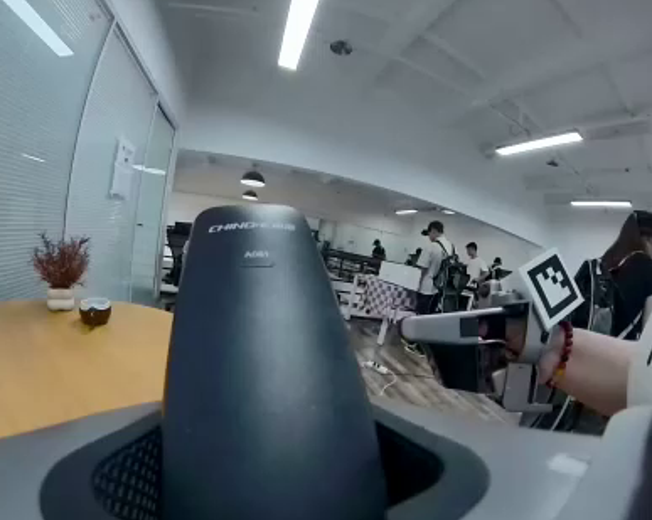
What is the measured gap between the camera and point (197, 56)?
2532 mm

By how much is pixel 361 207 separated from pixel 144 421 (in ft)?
15.987

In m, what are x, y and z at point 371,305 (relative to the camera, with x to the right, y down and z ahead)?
(0.572, 0.558, 3.176)

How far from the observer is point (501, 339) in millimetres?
228

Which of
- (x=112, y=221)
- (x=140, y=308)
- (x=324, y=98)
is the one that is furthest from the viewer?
(x=324, y=98)

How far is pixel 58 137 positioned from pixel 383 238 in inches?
188.82

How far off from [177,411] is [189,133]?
12.297 feet

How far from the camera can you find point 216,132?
2.996m

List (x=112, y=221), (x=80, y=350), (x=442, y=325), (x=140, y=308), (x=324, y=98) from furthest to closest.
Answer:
(x=324, y=98) → (x=112, y=221) → (x=140, y=308) → (x=80, y=350) → (x=442, y=325)

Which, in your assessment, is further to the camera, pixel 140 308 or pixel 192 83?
pixel 192 83

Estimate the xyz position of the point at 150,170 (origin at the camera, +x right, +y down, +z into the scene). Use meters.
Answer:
(-1.773, -0.973, 2.181)

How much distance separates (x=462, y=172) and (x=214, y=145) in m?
3.851

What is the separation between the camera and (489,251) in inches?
197.14

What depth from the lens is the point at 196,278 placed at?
8.8 cm

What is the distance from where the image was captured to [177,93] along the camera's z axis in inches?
95.01

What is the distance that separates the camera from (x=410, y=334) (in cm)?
24.6

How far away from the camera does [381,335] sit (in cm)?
295.6

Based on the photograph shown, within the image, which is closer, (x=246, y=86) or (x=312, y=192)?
(x=246, y=86)

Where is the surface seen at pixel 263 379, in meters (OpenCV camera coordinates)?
(-0.018, 0.037, 0.071)

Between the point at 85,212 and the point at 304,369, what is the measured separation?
184.9 cm

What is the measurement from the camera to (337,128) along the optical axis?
3404mm

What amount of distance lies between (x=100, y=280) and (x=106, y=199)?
61.4cm

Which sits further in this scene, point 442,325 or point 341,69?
point 341,69
